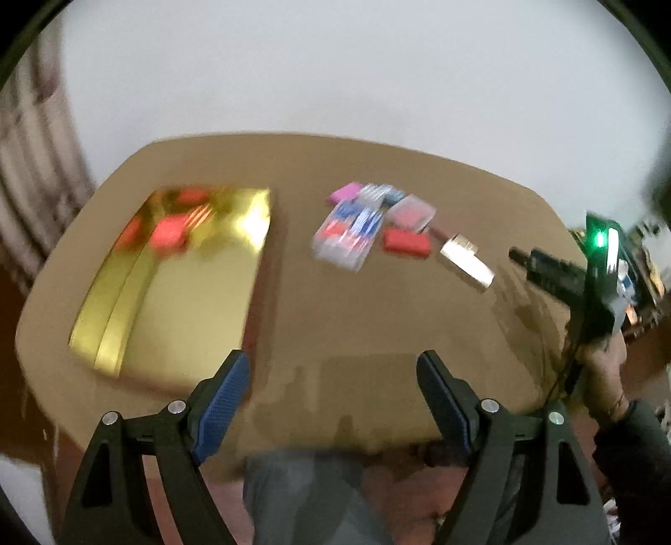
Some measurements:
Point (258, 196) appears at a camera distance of 28.6 cm.
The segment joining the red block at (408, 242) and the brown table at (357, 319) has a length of 12.8 cm.
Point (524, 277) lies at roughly 34.8 cm from the camera.
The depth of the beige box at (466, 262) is 31.6 cm.
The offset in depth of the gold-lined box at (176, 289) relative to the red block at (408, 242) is -7.5 cm.
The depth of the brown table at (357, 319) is 26.1 cm.
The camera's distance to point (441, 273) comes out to 31.9 cm.
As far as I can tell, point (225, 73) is 39.0 cm from the camera.
